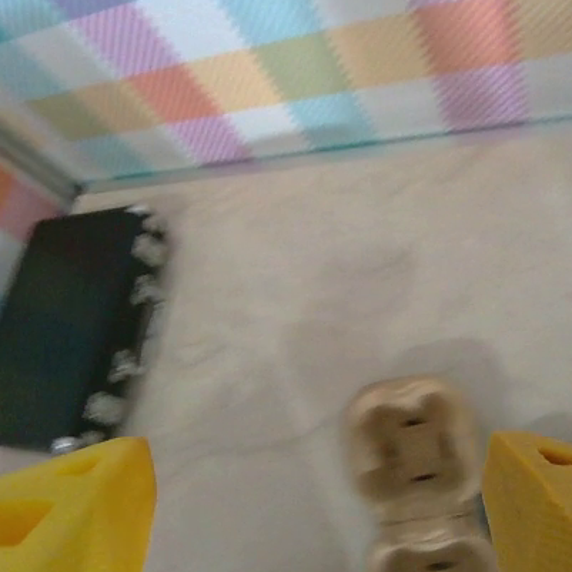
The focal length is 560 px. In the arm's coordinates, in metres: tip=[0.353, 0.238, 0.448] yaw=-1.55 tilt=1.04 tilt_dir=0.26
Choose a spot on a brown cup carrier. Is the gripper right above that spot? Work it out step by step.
Brown cup carrier: pixel (410, 425)
Spot straight below the gripper: (524, 562)
Error right in the image ~ -0.072 m
Error up in the image ~ 0.106 m
Image right, in the arm's axes = (cos(yaw), sin(yaw)) = (cos(-1.55), sin(-1.55)) = (0.021, -1.000)
Image up, in the arm's axes = (-sin(yaw), cos(yaw)) = (1.000, 0.021)
Move = error right * image right + error up * image up = -0.072 * (0.021, -1.000) + 0.106 * (1.000, 0.021) = (0.104, 0.074) m
Goal = tip + move = (0.353, 0.238) + (0.104, 0.074) = (0.457, 0.312) m
Length of the move = sqrt(0.104**2 + 0.074**2) = 0.128 m
Lined up (within 0.02 m)? 0.128 >= 0.02, so no
